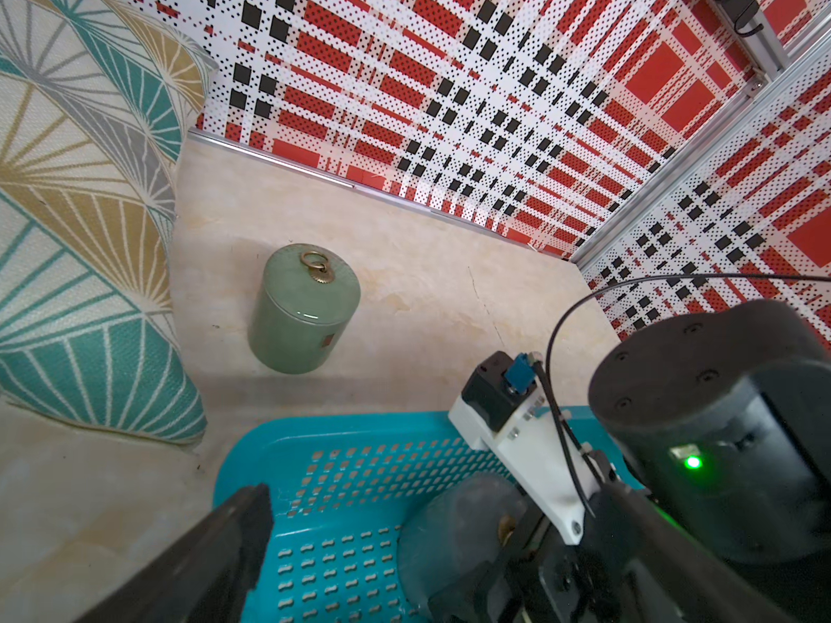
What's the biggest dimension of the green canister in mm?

111 millimetres

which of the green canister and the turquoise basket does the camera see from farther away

The green canister

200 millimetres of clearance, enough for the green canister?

Yes

